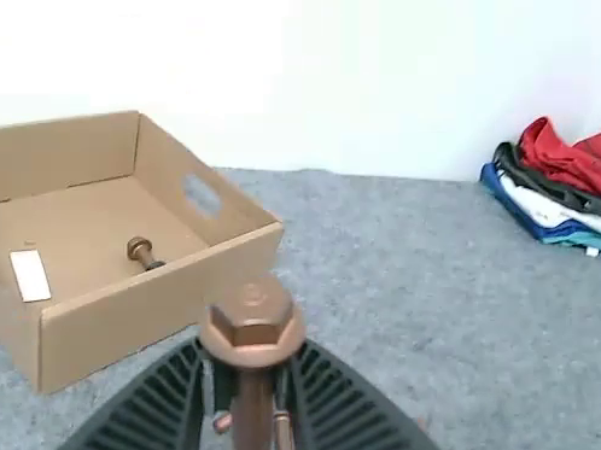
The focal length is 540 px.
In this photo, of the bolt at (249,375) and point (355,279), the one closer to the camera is the bolt at (249,375).
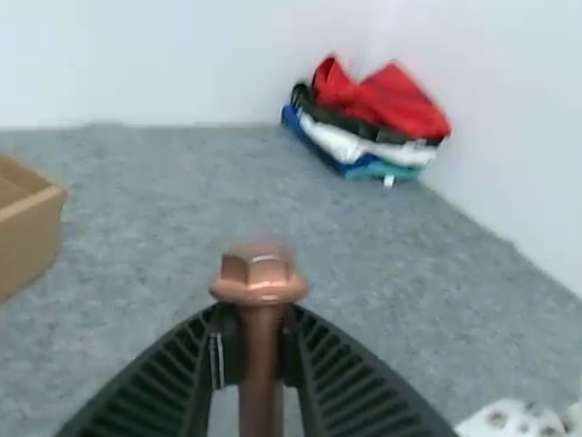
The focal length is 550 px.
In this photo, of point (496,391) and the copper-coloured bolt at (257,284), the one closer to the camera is the copper-coloured bolt at (257,284).
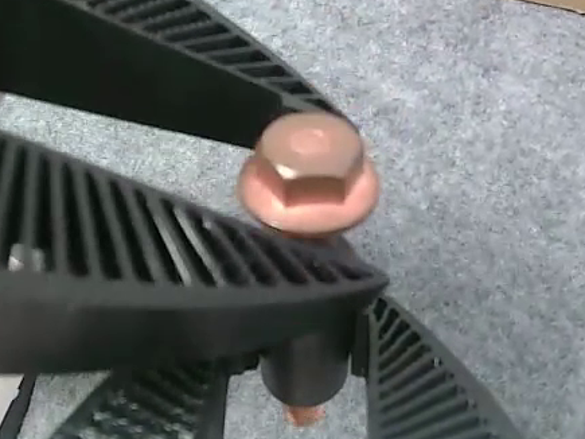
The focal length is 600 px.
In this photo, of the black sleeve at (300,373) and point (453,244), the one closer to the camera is the black sleeve at (300,373).
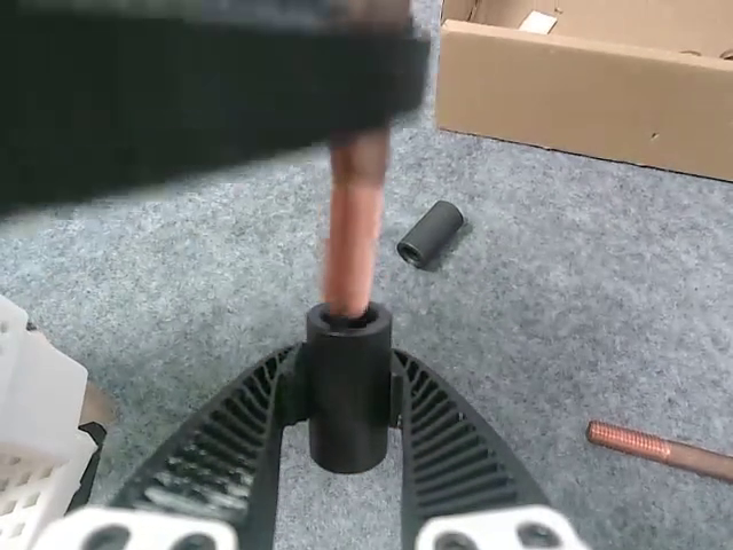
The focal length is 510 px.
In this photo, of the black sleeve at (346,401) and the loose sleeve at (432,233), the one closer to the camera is the black sleeve.
